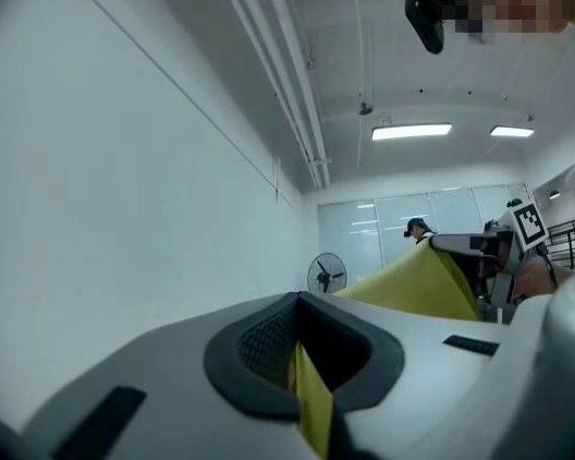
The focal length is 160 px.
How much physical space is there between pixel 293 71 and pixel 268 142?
0.818m

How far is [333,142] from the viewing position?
110.85 inches

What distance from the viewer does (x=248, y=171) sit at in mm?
1272

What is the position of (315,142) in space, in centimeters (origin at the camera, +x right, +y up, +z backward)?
(34.9, 110.4, -188.1)

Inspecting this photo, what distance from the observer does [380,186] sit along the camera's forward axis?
8.846ft

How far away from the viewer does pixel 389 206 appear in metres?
2.605

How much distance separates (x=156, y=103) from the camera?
1.576 ft

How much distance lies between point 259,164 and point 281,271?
3.736 ft

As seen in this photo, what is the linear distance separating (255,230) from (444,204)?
330.3cm

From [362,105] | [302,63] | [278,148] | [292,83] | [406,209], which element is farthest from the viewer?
[406,209]

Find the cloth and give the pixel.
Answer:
(417, 285)

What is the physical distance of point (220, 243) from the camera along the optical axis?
3.030ft

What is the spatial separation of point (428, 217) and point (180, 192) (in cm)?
342.4

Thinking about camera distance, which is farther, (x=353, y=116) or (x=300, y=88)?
(x=353, y=116)

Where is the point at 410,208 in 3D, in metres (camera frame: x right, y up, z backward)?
(2.170, 0.342, -2.486)

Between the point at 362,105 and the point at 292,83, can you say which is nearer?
the point at 292,83

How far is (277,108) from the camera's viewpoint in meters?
2.005

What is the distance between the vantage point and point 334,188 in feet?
9.658
